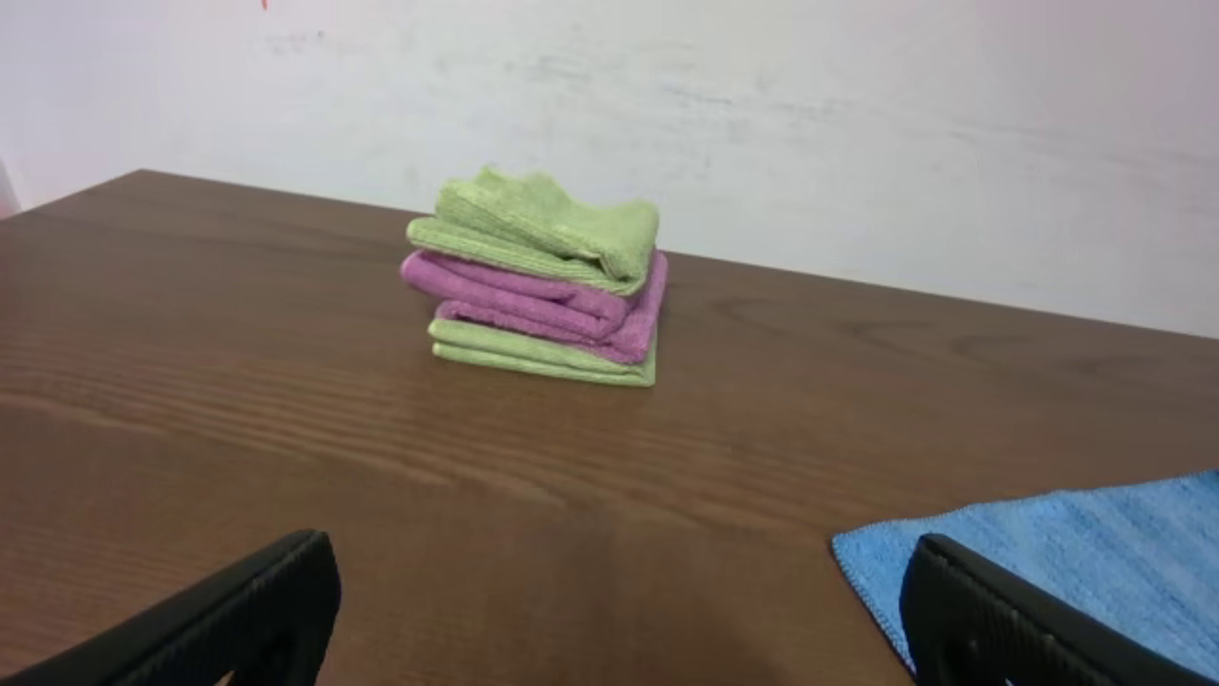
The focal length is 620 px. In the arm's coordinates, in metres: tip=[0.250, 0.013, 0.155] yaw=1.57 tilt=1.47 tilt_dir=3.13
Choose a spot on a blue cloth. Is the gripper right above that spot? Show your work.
Blue cloth: at (1115, 545)
Going straight down, the gripper lands: below the image
Error right in the image ≈ 0.307 m
Error up in the image ≈ 0.172 m
Image right, in the arm's axes = (cos(yaw), sin(yaw)) = (cos(1.57), sin(1.57)) = (0.001, 1.000)
Image up, in the arm's axes = (-sin(yaw), cos(yaw)) = (-1.000, 0.001)
Move = error right × image right + error up × image up = 0.307 × (0.001, 1.000) + 0.172 × (-1.000, 0.001) = (-0.172, 0.307) m
New position = tip + move = (0.250, 0.013) + (-0.172, 0.307) = (0.078, 0.320) m
Distance to move = √((-0.172)² + 0.307²) = 0.352 m
Lined up (within 0.02 m)? 0.352 ≥ 0.02, so no
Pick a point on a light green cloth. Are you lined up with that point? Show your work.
Light green cloth: at (509, 225)
Going straight down, the gripper lands: below the image
Error right in the image ≈ -0.057 m
Error up in the image ≈ 0.307 m
Image right, in the arm's axes = (cos(yaw), sin(yaw)) = (cos(1.57), sin(1.57)) = (0.001, 1.000)
Image up, in the arm's axes = (-sin(yaw), cos(yaw)) = (-1.000, 0.001)
Move = error right × image right + error up × image up = -0.057 × (0.001, 1.000) + 0.307 × (-1.000, 0.001) = (-0.307, -0.057) m
New position = tip + move = (0.250, 0.013) + (-0.307, -0.057) = (-0.057, -0.044) m
Distance to move = √((-0.307)² + (-0.057)²) = 0.312 m
Lined up (within 0.02 m)? 0.312 ≥ 0.02, so no
